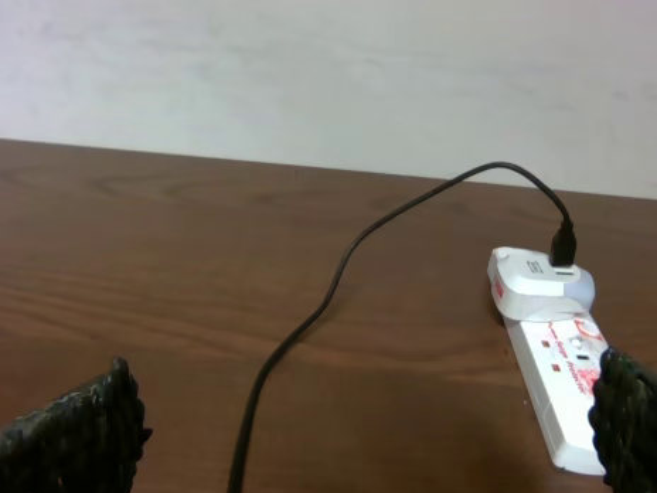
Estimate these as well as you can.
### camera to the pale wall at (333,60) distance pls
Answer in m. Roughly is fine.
0.55

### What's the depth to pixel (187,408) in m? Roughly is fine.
0.29

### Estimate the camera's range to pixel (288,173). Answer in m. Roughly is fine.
0.61

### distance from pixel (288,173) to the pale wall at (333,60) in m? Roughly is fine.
0.15

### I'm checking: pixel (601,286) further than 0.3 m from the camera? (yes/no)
yes

